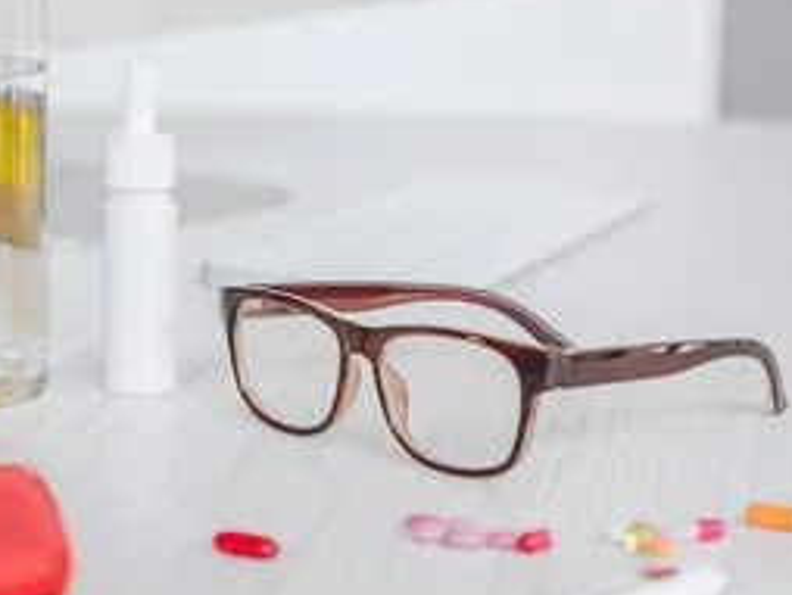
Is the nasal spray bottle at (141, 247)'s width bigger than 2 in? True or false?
false
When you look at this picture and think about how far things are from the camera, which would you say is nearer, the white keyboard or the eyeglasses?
eyeglasses
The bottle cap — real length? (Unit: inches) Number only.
1.6
